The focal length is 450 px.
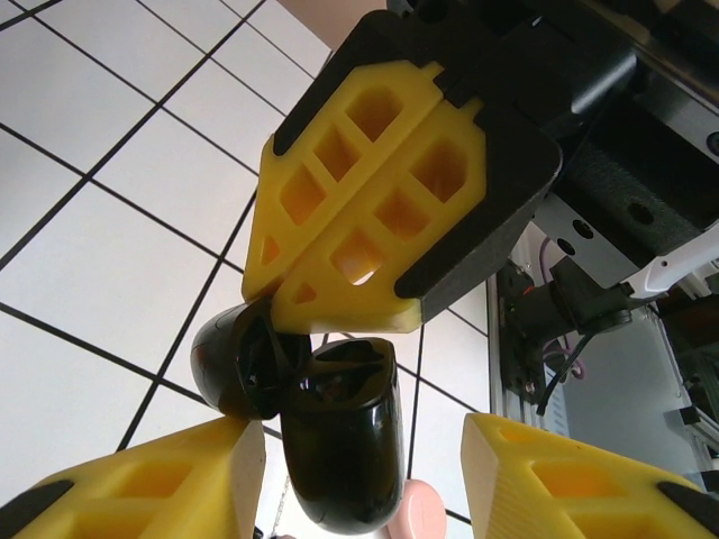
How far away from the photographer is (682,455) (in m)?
0.704

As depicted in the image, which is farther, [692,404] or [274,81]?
[692,404]

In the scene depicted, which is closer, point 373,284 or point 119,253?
point 373,284

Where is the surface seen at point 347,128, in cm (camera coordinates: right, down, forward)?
(-0.2, -3.0, 9.3)

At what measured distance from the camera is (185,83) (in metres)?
0.385

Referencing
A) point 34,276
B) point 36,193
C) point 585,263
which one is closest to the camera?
point 585,263

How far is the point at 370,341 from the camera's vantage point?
101 mm

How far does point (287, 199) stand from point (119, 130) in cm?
28.4

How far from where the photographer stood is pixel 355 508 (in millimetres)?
79

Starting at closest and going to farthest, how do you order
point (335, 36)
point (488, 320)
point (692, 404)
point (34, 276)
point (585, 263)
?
1. point (585, 263)
2. point (34, 276)
3. point (488, 320)
4. point (335, 36)
5. point (692, 404)

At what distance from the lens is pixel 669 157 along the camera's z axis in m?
0.092

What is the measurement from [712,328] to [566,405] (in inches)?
135.29

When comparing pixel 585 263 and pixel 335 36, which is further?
pixel 335 36

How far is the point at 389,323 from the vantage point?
0.093 meters

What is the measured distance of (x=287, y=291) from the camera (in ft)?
0.323

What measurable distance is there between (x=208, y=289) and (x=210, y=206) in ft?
0.237

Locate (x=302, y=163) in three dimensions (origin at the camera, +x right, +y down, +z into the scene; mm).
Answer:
(-12, -24, 97)

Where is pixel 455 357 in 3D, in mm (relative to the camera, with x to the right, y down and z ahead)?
(99, 86, 447)

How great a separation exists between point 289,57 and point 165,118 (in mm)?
215

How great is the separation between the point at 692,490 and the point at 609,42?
0.073 m

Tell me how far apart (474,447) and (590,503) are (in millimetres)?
27

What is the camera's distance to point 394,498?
0.274 ft

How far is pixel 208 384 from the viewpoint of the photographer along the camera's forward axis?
80mm
